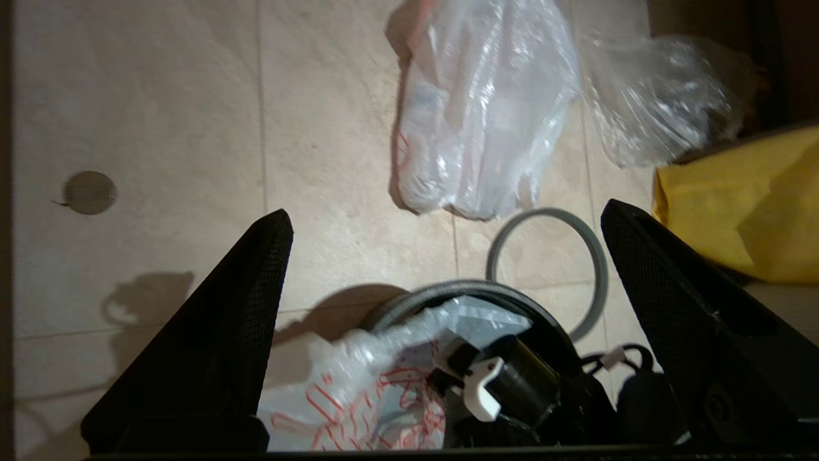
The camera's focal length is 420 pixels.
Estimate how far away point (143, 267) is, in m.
0.561
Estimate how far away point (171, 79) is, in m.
0.594
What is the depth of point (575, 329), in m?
0.776
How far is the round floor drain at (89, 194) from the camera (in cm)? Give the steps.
True size ~ 5.8 cm
Opposite edges: (89, 171), (89, 214)
Size in pixels = 214 - 171 = 43 px
Depth = focal length * true size / size in pixels = 420 * 5.8 / 43 = 56.7 cm
